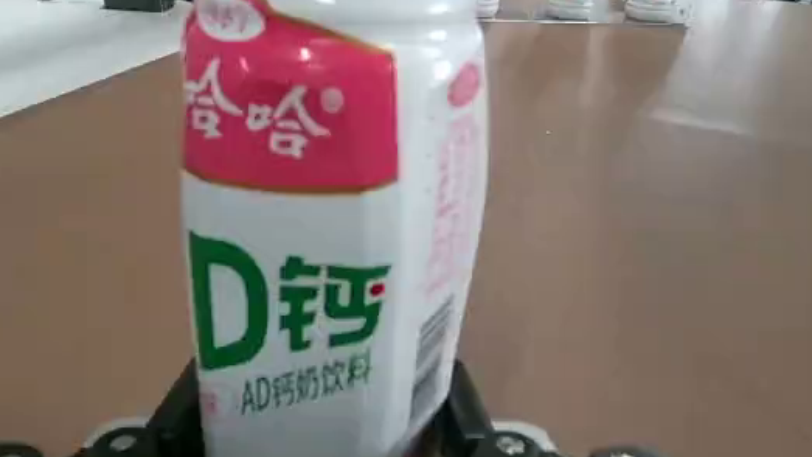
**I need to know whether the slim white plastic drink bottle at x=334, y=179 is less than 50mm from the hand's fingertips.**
nope

